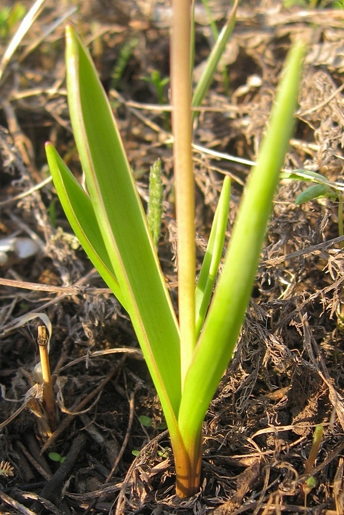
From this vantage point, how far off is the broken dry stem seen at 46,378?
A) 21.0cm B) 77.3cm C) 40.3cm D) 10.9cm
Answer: A
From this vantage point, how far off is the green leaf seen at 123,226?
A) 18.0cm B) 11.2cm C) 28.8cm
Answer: A
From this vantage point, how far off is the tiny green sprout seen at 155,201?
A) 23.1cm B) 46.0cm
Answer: A
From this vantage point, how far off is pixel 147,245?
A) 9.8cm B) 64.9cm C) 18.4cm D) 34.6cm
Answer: C
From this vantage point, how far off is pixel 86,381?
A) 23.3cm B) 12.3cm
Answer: A
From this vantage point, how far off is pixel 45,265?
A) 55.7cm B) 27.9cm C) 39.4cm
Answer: B
